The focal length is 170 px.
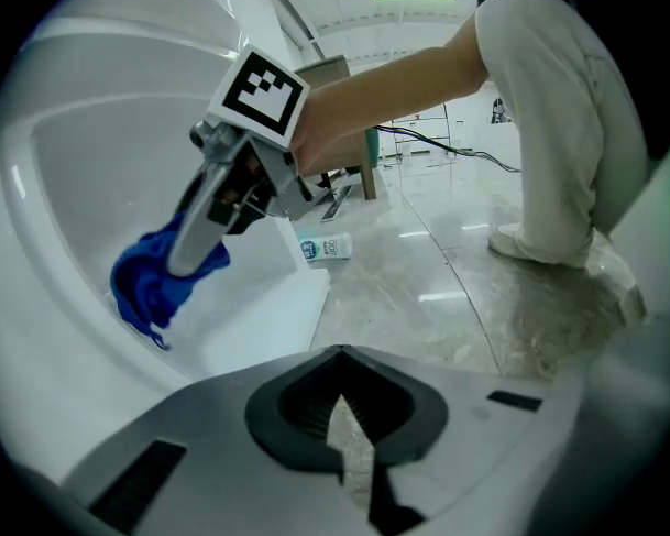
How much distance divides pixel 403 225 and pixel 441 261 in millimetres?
227

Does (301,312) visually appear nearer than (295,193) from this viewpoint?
No

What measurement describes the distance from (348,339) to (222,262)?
0.683 feet

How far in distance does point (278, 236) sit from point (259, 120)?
0.633ft

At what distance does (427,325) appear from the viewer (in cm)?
23.3

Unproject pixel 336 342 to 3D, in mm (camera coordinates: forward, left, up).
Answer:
(253, -2, -120)

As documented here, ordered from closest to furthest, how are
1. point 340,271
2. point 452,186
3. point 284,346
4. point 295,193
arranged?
point 295,193 < point 284,346 < point 340,271 < point 452,186

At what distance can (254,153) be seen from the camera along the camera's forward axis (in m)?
0.097

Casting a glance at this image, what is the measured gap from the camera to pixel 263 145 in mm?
98

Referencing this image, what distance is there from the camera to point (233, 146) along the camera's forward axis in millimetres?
93

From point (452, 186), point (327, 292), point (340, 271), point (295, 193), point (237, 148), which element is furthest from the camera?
point (452, 186)

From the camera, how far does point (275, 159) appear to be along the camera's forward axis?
0.110 meters

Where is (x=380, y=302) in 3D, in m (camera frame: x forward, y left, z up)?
(0.298, -0.083, -0.063)

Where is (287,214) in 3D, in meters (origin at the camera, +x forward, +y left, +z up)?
(0.175, 0.052, 0.060)

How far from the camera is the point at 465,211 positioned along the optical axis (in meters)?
0.490

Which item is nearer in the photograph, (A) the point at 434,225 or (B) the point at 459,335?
(B) the point at 459,335

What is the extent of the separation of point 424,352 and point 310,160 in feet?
0.929

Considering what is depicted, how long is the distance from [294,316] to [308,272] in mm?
107

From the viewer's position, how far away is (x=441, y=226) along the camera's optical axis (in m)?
0.454

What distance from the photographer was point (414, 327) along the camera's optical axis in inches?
9.35

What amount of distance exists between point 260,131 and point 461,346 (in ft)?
1.057

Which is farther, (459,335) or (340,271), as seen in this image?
(340,271)

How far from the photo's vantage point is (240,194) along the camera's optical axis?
4.68 inches
